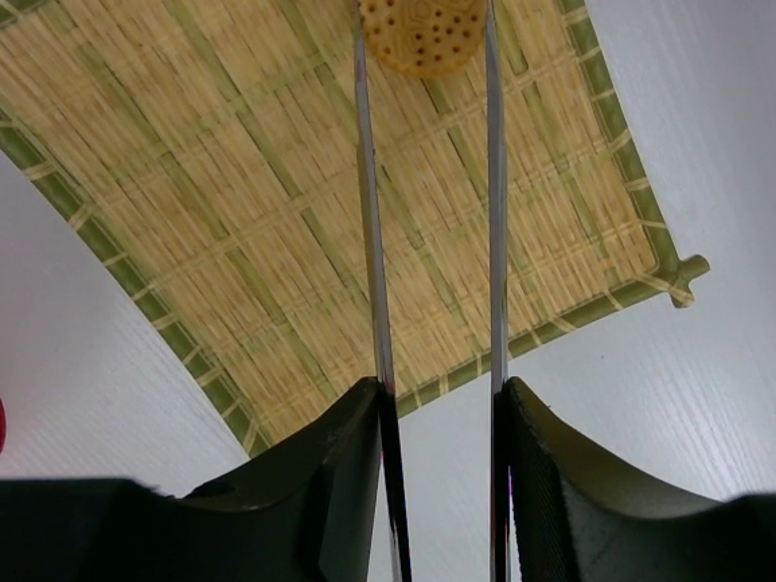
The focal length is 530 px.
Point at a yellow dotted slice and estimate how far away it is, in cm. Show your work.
Pixel: (422, 39)
Opposite edges: (366, 38), (482, 38)
Apparent span = 482 - 366 = 116 px
True span ≈ 4.2 cm
Distance = focal length × true span / apparent span = 530 × 4.2 / 116 = 19.2 cm
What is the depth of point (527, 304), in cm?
23.8
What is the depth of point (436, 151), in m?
0.212
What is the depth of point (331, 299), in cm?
22.9
